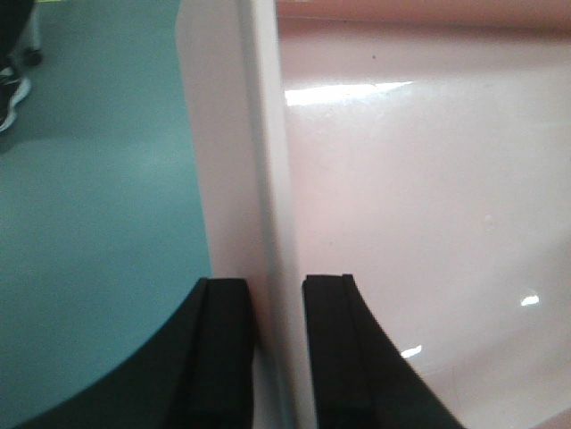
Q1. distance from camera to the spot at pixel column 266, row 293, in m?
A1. 0.110 meters.

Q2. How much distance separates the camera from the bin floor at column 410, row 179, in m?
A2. 0.235 meters.

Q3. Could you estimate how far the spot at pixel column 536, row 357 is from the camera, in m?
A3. 0.264 meters.

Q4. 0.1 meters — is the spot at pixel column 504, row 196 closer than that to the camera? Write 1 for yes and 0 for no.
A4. 0

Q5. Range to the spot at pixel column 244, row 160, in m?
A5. 0.134 meters.

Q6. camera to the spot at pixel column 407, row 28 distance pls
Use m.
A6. 0.241 meters.

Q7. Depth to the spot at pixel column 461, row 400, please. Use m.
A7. 0.249 meters.

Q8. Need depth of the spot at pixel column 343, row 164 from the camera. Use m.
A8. 0.219 meters.

